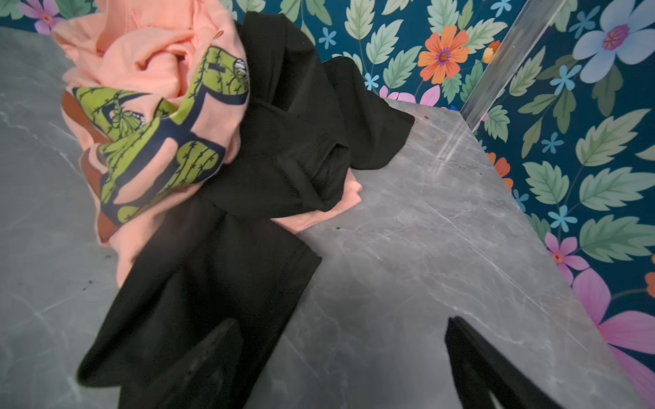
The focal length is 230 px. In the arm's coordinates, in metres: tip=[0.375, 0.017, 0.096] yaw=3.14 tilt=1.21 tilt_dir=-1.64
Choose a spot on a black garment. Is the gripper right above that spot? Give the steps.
Black garment: at (290, 141)
Spot straight below the gripper: (317, 362)
Gap right in the image: about -0.041 m
Gap up in the image: about 0.164 m
Image right, in the arm's axes = (cos(yaw), sin(yaw)) = (cos(3.14), sin(3.14)) = (-1.000, 0.002)
Image up, in the arm's axes = (-sin(yaw), cos(yaw)) = (-0.002, -1.000)
Move = gap right * image right + gap up * image up = -0.041 * (-1.000, 0.002) + 0.164 * (-0.002, -1.000) = (0.041, -0.164) m
Goal = tip + move = (0.375, 0.017) + (0.041, -0.164) = (0.416, -0.147) m
Length of the move = sqrt(0.041^2 + (-0.164)^2) = 0.169 m
Lined up (within 0.02 m)? 0.169 >= 0.02, so no
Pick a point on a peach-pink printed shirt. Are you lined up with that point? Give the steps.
Peach-pink printed shirt: at (148, 71)
Spot straight below the gripper: (317, 362)
Gap right in the image: about -0.158 m
Gap up in the image: about 0.172 m
Image right, in the arm's axes = (cos(yaw), sin(yaw)) = (cos(3.14), sin(3.14)) = (-1.000, 0.002)
Image up, in the arm's axes = (-sin(yaw), cos(yaw)) = (-0.002, -1.000)
Move = gap right * image right + gap up * image up = -0.158 * (-1.000, 0.002) + 0.172 * (-0.002, -1.000) = (0.158, -0.172) m
Goal = tip + move = (0.375, 0.017) + (0.158, -0.172) = (0.533, -0.155) m
Length of the move = sqrt(0.158^2 + (-0.172)^2) = 0.234 m
Lined up (within 0.02 m)? 0.234 >= 0.02, so no
